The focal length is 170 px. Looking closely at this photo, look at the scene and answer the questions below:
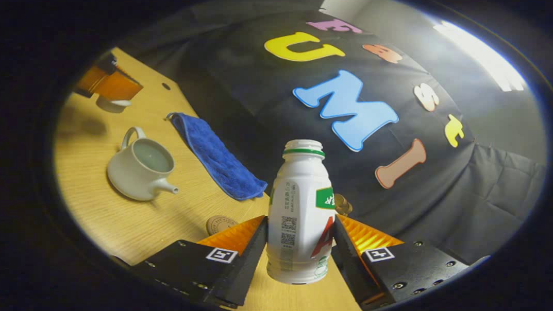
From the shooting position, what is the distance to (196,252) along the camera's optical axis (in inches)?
2.78

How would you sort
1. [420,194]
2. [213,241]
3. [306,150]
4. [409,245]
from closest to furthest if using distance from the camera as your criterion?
1. [409,245]
2. [213,241]
3. [306,150]
4. [420,194]

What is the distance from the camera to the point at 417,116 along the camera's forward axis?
1.791ft

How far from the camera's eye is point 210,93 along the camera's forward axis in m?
0.702

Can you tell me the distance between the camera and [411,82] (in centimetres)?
57.3

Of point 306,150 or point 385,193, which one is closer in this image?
point 306,150

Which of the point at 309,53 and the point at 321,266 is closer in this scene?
the point at 321,266

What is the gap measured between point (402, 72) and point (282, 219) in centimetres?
95.9

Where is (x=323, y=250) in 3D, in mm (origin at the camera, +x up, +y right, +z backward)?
(-86, 38, -113)

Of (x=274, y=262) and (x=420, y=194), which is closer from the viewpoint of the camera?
(x=274, y=262)

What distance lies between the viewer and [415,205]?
0.509 m

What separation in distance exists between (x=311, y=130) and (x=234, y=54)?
0.564 metres

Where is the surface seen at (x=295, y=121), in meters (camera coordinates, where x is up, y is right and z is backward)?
(0.145, 0.069, -0.611)

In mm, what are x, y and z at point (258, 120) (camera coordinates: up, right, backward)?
(155, -69, -638)

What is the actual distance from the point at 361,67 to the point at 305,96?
33.4 centimetres

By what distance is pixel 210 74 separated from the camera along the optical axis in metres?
0.677

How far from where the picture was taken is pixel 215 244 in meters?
0.091

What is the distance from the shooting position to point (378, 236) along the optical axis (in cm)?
8.9

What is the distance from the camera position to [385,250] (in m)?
0.065

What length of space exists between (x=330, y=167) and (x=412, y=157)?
1.199ft

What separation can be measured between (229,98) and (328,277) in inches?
32.16

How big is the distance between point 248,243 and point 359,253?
2.79 inches

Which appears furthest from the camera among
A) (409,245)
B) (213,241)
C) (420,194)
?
(420,194)
